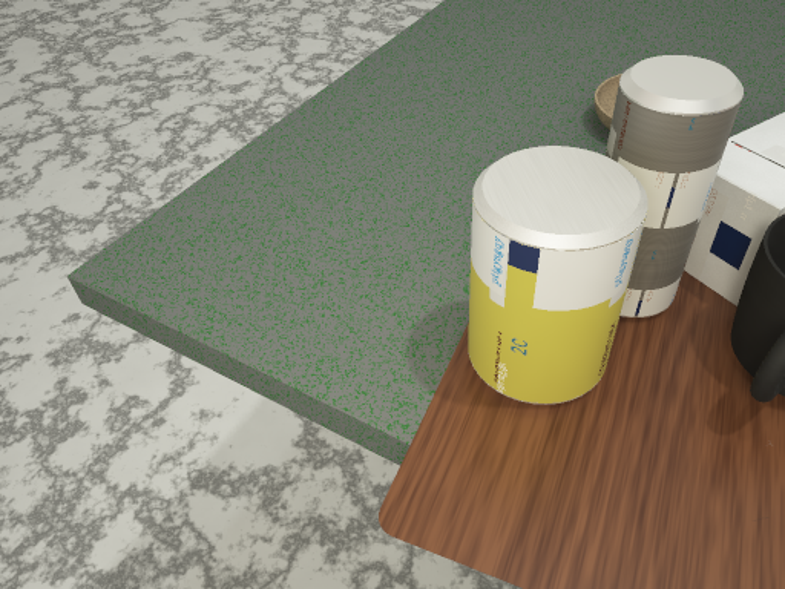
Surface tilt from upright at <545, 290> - 0 degrees
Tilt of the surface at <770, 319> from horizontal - 88 degrees
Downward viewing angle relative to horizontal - 44 degrees
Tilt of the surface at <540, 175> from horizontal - 0 degrees
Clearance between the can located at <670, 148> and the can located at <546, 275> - 13 mm
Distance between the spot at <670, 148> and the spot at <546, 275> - 87 mm
